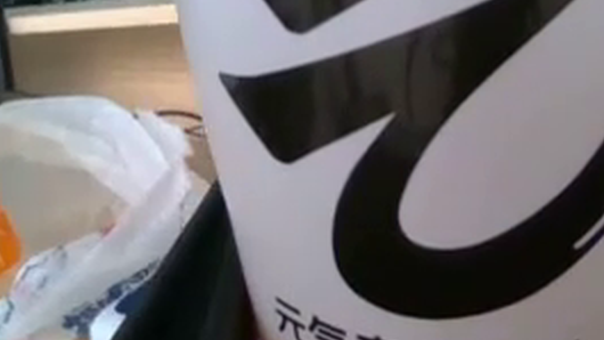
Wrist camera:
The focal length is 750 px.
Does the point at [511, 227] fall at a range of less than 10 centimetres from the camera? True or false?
true
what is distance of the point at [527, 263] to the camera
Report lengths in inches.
Approximately 2.9 inches.
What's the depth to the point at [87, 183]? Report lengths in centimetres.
It's about 69.2 centimetres away.
